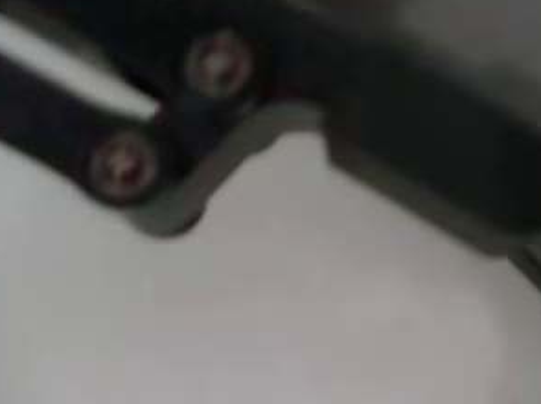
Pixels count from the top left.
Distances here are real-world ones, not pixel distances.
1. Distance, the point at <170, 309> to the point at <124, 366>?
16 millimetres.
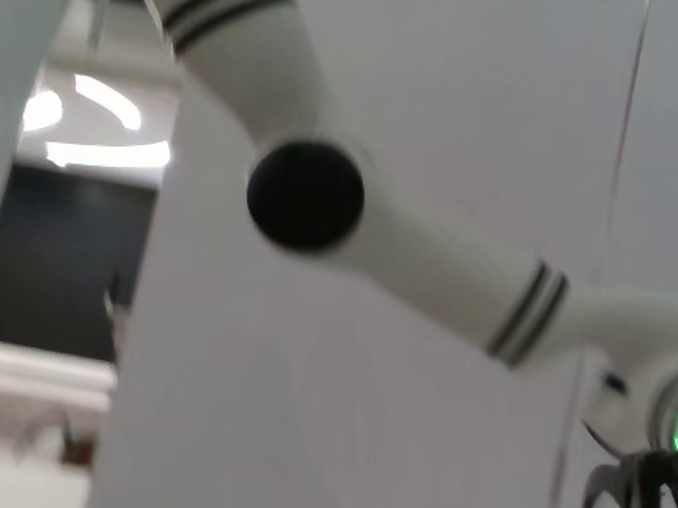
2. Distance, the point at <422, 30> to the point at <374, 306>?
239 millimetres.
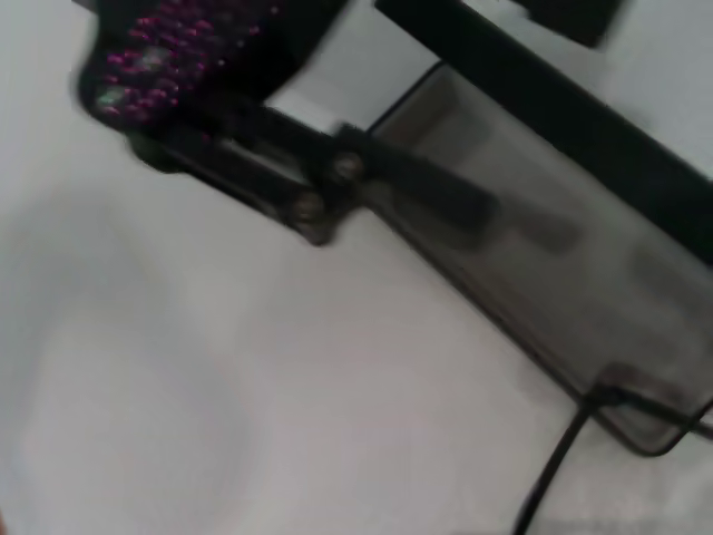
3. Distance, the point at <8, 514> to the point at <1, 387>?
57 millimetres.
